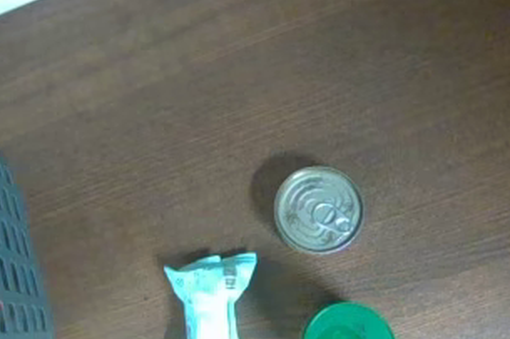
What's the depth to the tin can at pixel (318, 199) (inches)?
approx. 18.4 inches
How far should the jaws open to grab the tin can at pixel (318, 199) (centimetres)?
approx. 7.3 centimetres
